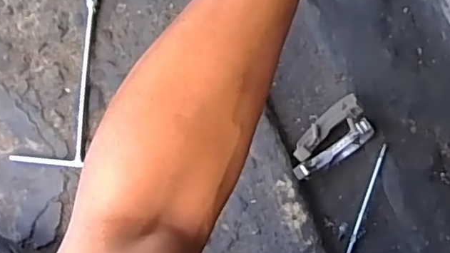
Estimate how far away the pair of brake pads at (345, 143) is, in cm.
70.5
